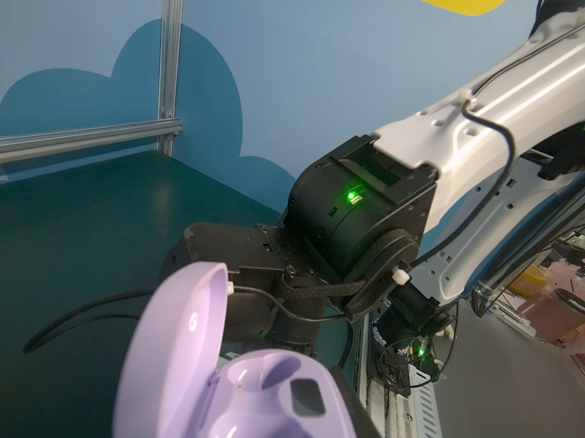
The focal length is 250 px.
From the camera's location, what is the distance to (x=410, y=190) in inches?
5.95

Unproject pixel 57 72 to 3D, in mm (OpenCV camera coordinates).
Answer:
(-458, -268, 460)

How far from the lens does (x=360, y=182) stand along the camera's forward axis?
0.16 metres

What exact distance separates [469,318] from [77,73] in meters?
1.04

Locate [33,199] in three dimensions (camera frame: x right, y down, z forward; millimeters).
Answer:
(-491, -36, 419)

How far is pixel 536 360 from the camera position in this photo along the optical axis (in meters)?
0.62

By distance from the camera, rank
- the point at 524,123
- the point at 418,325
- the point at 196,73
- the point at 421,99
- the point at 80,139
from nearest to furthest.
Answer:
the point at 524,123
the point at 418,325
the point at 80,139
the point at 421,99
the point at 196,73

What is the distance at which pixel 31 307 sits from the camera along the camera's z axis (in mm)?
275

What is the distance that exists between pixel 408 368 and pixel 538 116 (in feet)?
1.28

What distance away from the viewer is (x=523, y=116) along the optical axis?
0.592 feet

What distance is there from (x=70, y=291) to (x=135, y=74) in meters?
0.54

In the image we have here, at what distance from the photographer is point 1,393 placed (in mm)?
203

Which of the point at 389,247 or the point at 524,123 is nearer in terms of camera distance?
the point at 389,247

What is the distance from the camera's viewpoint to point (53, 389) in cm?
22.3

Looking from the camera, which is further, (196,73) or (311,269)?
(196,73)

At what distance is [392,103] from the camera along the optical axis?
0.61 metres

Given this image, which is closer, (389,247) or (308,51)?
(389,247)

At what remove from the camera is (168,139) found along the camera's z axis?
30.37 inches

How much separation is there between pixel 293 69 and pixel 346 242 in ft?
1.96

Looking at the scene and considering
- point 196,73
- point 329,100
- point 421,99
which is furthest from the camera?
point 196,73

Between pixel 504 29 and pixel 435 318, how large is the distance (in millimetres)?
505

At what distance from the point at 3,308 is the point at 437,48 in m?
0.82

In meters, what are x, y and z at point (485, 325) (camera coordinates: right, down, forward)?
(0.480, 0.252, 0.654)
